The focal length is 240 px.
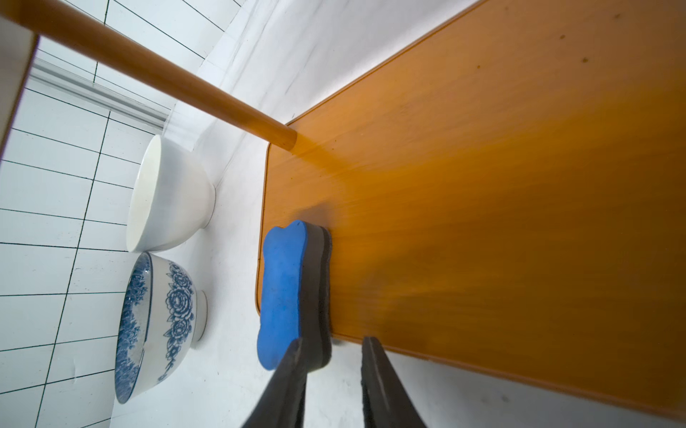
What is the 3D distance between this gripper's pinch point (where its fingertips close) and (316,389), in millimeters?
61

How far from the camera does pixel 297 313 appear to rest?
116 millimetres

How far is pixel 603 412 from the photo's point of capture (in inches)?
2.69

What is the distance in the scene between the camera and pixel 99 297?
499mm

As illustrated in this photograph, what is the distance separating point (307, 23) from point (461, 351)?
26.0cm

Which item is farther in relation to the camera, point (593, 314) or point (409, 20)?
point (409, 20)

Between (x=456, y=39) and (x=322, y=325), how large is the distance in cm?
14.5

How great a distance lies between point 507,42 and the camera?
0.10 meters

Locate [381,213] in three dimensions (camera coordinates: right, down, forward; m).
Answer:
(0.024, 0.000, 0.121)

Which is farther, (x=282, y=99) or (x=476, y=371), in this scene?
(x=282, y=99)

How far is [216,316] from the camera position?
0.765ft

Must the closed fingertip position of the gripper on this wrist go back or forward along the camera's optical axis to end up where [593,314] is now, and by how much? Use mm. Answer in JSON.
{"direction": "back", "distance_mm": 26}

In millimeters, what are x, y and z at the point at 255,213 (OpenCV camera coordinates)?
(-73, -1, 221)

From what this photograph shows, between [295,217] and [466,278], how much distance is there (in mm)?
112

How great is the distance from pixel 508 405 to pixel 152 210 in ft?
0.90

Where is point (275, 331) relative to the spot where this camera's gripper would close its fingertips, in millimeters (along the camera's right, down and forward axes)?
(-31, 6, 28)

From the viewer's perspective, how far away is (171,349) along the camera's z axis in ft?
0.66

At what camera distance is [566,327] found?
7.3cm

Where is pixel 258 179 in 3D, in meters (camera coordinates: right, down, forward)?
(-0.072, -0.031, 0.229)

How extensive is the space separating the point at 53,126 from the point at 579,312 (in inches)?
31.20

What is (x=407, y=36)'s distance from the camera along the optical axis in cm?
13.8

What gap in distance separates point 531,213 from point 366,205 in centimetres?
6.8

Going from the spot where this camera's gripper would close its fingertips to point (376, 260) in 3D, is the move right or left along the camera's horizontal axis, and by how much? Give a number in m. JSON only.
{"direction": "right", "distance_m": 0.020}

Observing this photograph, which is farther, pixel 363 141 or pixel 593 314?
pixel 363 141

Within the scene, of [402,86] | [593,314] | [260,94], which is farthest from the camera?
[260,94]

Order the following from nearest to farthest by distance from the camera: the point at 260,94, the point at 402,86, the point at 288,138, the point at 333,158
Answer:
the point at 402,86, the point at 333,158, the point at 288,138, the point at 260,94

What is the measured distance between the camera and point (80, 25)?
9.5 cm
